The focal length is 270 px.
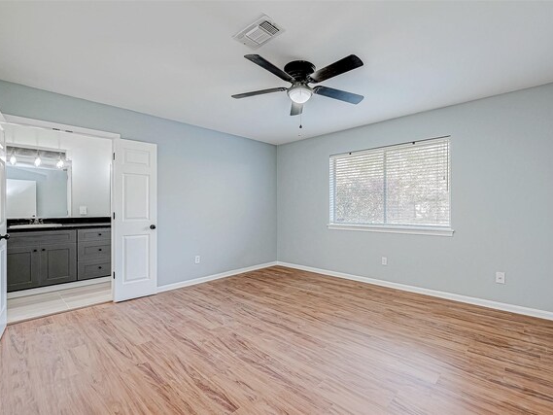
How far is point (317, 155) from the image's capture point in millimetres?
5191

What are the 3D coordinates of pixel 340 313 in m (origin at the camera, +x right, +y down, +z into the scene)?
(0.77, 1.25, 3.19)

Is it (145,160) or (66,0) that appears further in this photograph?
(145,160)

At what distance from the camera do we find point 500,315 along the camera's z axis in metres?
2.99

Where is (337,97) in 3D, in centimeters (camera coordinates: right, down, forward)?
(61, -108, 267)

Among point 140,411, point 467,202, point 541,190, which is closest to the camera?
point 140,411

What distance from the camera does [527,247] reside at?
9.84 ft

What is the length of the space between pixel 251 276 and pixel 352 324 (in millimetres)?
2430

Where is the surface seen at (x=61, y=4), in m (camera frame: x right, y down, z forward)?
(-1.44, -1.37, 1.93)

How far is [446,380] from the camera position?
1911mm

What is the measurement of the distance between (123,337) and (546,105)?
5056mm

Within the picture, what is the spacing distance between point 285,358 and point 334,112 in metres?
3.10

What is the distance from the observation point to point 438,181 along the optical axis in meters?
3.71

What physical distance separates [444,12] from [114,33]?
8.09 ft

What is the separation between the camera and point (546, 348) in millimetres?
2273

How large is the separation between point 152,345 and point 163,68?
8.58ft

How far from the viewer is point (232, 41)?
7.38ft

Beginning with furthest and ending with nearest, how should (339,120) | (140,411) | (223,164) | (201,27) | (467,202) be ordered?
(223,164), (339,120), (467,202), (201,27), (140,411)

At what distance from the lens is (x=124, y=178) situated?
381 centimetres

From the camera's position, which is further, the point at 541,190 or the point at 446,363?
the point at 541,190

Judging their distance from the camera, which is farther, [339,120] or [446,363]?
[339,120]

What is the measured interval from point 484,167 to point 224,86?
10.8 feet

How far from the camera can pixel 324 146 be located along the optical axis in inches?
200
